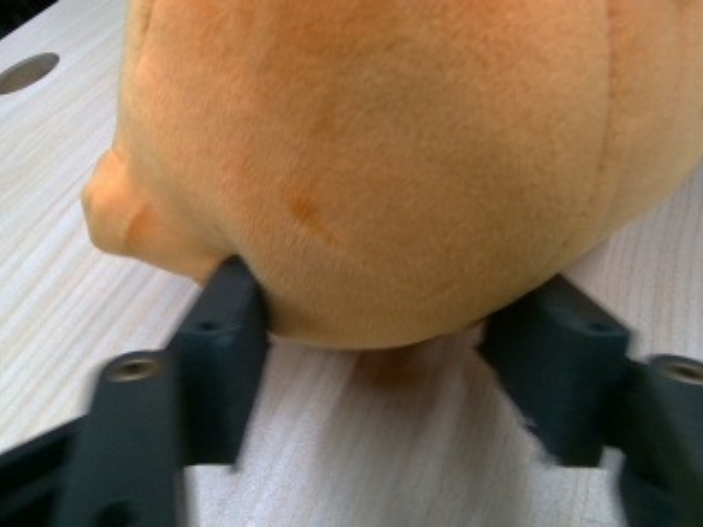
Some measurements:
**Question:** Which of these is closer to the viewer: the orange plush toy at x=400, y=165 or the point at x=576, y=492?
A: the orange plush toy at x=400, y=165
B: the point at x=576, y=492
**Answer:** A

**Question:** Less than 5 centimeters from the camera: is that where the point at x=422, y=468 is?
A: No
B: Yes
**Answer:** A

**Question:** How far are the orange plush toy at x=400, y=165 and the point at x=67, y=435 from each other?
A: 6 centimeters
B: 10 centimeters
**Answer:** A

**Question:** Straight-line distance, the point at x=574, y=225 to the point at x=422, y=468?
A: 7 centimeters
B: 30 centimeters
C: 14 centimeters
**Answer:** A

